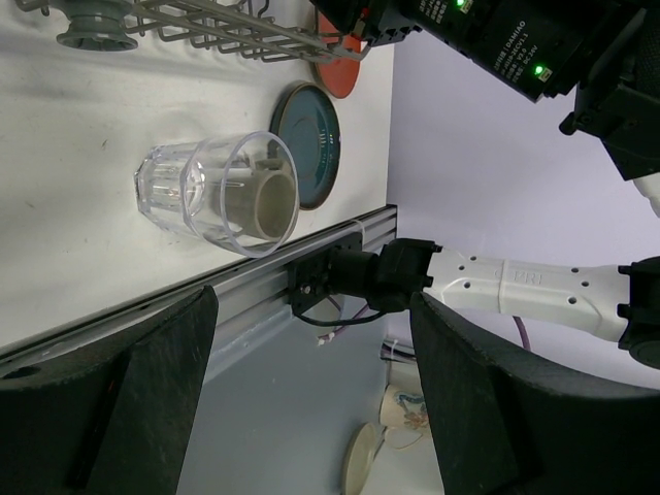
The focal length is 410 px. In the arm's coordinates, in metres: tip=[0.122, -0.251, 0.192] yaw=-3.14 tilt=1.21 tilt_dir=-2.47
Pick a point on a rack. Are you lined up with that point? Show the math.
Rack: pixel (234, 20)
Where the gripper would land if lowered straight down: (29, 242)
Offset right in the picture: about 0.083 m
Offset up in the picture: about 0.124 m
Picture right, in the arm's axes = (cos(yaw), sin(yaw)) = (cos(-3.14), sin(-3.14)) = (-1.000, -0.002)
Picture up, in the arm's axes = (-sin(yaw), cos(yaw)) = (0.002, -1.000)
Move = offset right * picture right + offset up * picture up = 0.083 * (-1.000, -0.002) + 0.124 * (0.002, -1.000) = (-0.083, -0.124) m
New position = tip + move = (0.122, -0.251) + (-0.083, -0.124) = (0.039, -0.375) m
Distance to move = sqrt((-0.083)^2 + (-0.124)^2) = 0.149 m
Lined up (within 0.02 m)? 0.149 >= 0.02, so no
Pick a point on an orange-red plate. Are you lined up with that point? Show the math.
Orange-red plate: pixel (337, 74)
Where the gripper would land if lowered straight down: (29, 242)
Offset right in the picture: about 0.359 m
Offset up in the picture: about 0.135 m
Picture right, in the arm's axes = (cos(yaw), sin(yaw)) = (cos(-3.14), sin(-3.14)) = (-1.000, -0.002)
Picture up, in the arm's axes = (-sin(yaw), cos(yaw)) = (0.002, -1.000)
Move = offset right * picture right + offset up * picture up = 0.359 * (-1.000, -0.002) + 0.135 * (0.002, -1.000) = (-0.359, -0.136) m
New position = tip + move = (0.122, -0.251) + (-0.359, -0.136) = (-0.237, -0.387) m
Distance to move = sqrt((-0.359)^2 + (-0.136)^2) = 0.384 m
Lined up (within 0.02 m)? 0.384 >= 0.02, so no
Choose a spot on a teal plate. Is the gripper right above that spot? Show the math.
Teal plate: pixel (305, 123)
Where the gripper would land if lowered straight down: (29, 242)
Offset right in the picture: about 0.294 m
Offset up in the picture: about 0.076 m
Picture right, in the arm's axes = (cos(yaw), sin(yaw)) = (cos(-3.14), sin(-3.14)) = (-1.000, -0.002)
Picture up, in the arm's axes = (-sin(yaw), cos(yaw)) = (0.002, -1.000)
Move = offset right * picture right + offset up * picture up = 0.294 * (-1.000, -0.002) + 0.076 * (0.002, -1.000) = (-0.294, -0.077) m
New position = tip + move = (0.122, -0.251) + (-0.294, -0.077) = (-0.172, -0.328) m
Distance to move = sqrt((-0.294)^2 + (-0.077)^2) = 0.304 m
Lined up (within 0.02 m)? 0.304 >= 0.02, so no
